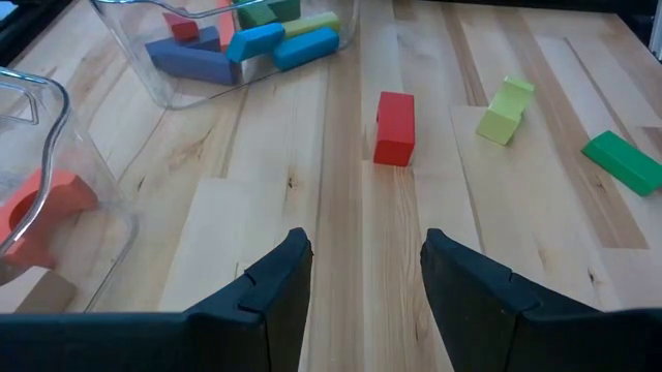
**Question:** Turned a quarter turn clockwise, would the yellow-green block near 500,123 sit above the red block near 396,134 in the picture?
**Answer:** no

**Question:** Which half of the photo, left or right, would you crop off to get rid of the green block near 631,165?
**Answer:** right

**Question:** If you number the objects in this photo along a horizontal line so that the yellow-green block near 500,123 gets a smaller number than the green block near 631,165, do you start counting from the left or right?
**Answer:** left

